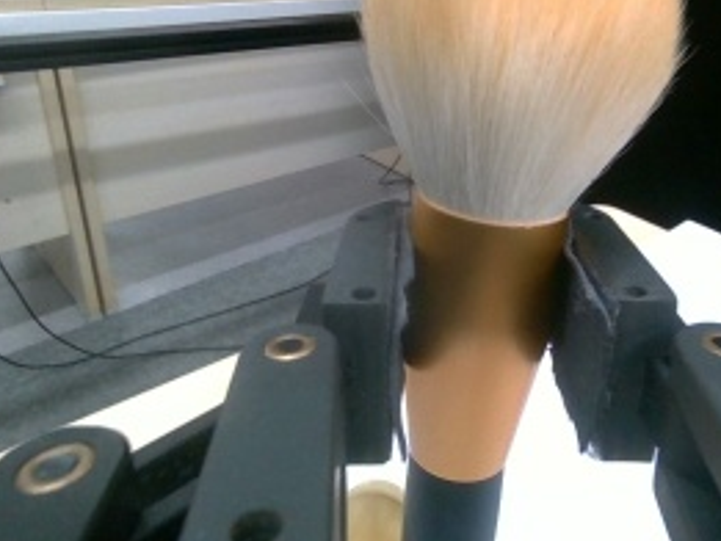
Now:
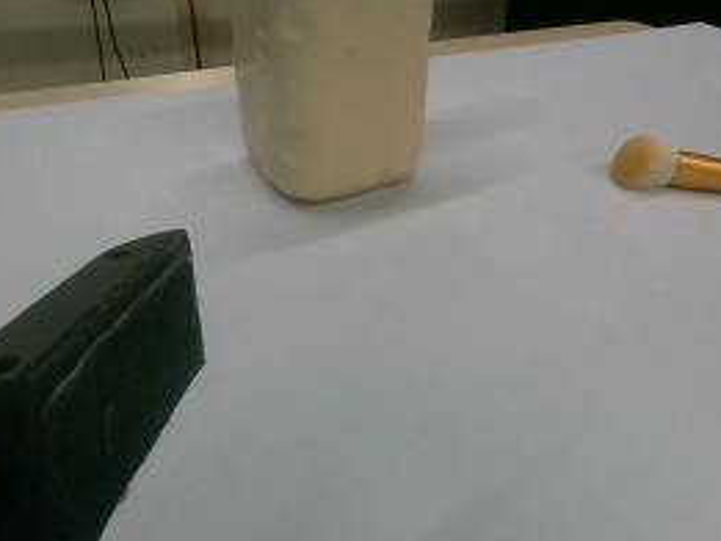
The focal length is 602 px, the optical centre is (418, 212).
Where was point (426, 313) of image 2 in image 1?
out of view
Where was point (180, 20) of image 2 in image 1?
[56, 156]
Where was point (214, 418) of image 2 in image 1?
out of view
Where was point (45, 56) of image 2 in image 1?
out of view
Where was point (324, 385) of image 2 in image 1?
out of view
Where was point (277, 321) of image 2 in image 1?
out of view
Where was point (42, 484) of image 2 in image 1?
on the gripper
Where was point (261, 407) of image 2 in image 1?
out of view
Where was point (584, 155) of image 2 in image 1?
out of view
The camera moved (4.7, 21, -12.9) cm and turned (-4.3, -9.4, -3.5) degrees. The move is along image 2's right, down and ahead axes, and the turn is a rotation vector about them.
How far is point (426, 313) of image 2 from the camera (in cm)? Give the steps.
In image 1: out of view, so can't triangulate
Estimated depth ≈ 24.3 cm
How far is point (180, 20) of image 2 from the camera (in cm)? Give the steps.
In image 1: (56, 156)
Lens distortion: small
Corrected for the turn = (56, 156) rotated by (4.3, 9.4, 3.5) degrees = (181, 98)
Shift in y = 98 - 20 = 78 px
Pixels from centre = 98 - 212 = -114 px
Depth = (focal length × move down - pixels from centre × move ahead) / shift = (602 × 21 - (-114) × (-12.9)) / 78 = (12642 - 1470.6) / 78 = 11171.4 / 78 = 143.2 cm
